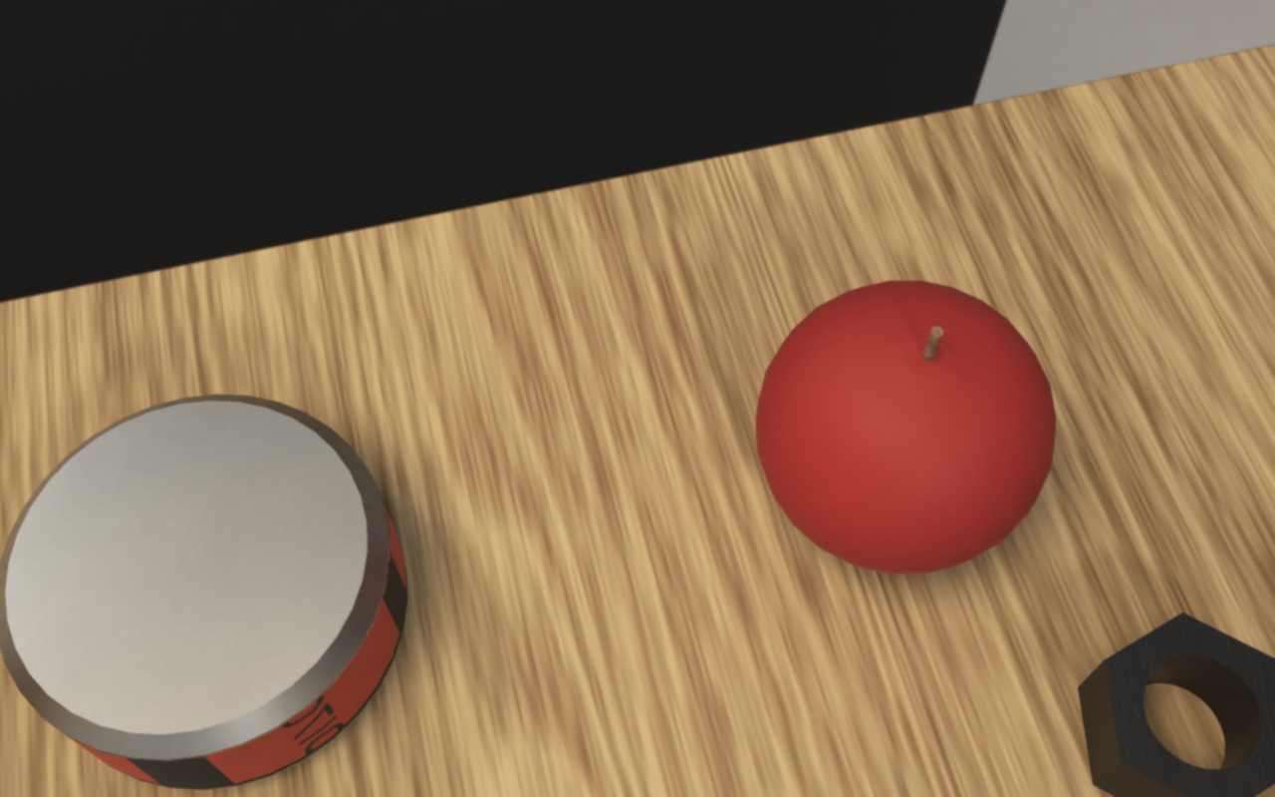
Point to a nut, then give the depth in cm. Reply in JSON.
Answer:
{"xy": [1200, 672], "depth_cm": 29.8}

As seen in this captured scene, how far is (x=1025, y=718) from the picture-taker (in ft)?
0.998

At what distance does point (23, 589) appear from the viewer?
0.283 m

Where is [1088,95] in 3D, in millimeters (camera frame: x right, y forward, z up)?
(134, 395, 90)

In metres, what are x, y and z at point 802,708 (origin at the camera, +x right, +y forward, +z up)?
(0.038, 0.306, -0.071)

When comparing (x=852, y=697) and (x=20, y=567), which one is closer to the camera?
(x=20, y=567)

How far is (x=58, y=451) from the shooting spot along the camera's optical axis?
0.338 meters

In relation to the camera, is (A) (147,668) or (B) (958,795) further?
(B) (958,795)

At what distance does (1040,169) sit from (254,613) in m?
0.247

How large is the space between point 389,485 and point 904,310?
0.135m

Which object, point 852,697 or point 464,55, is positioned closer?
point 852,697

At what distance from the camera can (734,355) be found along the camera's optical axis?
0.352 metres

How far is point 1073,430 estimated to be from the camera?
34.0 centimetres

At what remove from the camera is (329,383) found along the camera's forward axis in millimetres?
348

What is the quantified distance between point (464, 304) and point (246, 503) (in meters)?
0.092

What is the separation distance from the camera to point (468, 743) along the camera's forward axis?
11.88 inches

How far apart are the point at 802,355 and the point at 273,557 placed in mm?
123

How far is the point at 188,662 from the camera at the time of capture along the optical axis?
275 mm
